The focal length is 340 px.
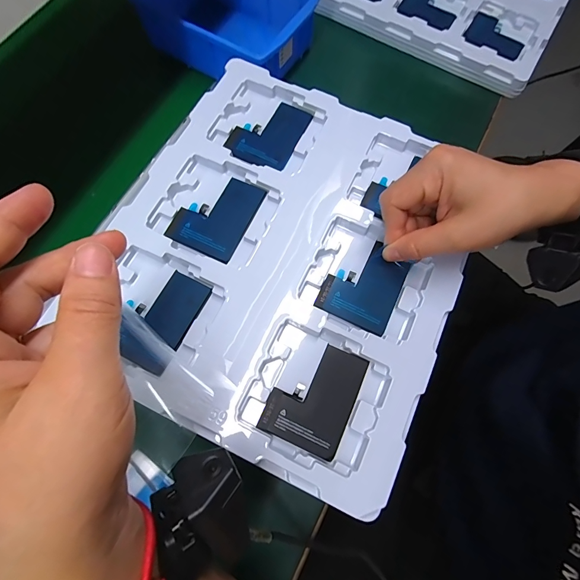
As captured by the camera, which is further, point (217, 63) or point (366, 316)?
point (217, 63)

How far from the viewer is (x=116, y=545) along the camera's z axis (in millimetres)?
126

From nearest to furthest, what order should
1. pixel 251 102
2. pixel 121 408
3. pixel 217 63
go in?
pixel 121 408 < pixel 251 102 < pixel 217 63

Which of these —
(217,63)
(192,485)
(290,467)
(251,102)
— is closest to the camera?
(192,485)

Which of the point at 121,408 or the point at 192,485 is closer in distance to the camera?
the point at 121,408

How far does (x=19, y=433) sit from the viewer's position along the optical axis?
0.10 meters

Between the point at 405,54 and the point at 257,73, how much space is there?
256 millimetres

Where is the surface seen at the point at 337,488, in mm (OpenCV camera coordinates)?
(32, 132, 226)

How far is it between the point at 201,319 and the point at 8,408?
0.17 metres

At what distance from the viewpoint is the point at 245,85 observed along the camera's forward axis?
1.104ft

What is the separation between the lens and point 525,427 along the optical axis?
24.1 cm

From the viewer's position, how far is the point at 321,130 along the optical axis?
0.32m

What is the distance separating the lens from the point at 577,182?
22.5 centimetres

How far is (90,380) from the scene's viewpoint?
0.11 m

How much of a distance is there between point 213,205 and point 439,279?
0.660 feet

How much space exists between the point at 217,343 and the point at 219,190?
139mm

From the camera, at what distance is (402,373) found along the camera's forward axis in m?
0.25

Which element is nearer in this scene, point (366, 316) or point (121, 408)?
point (121, 408)

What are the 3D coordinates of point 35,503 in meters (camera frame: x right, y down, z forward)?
(-0.072, 0.061, 0.097)

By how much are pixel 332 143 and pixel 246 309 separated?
0.18m

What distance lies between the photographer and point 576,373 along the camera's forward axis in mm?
228

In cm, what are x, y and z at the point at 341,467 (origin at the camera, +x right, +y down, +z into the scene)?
(3.6, 12.3, 23.6)

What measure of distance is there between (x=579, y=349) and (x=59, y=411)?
29.6 centimetres
